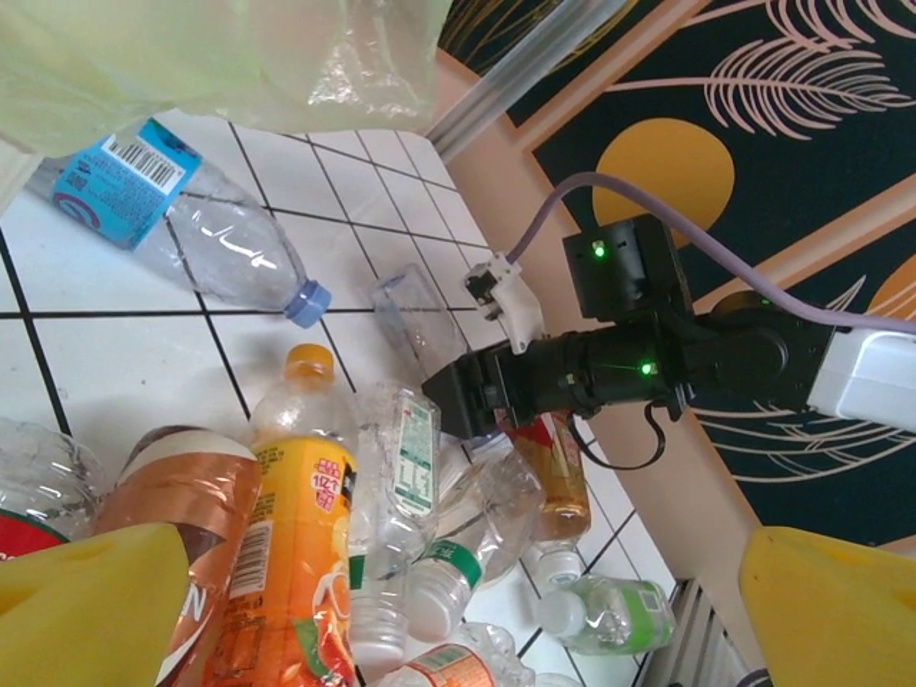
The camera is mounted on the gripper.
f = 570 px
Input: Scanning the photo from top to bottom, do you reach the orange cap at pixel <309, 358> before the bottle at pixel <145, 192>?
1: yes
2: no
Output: 2
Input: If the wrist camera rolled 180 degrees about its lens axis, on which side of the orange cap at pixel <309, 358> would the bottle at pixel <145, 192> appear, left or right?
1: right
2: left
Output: 1
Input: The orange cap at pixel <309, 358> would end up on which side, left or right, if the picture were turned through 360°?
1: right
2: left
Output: 2
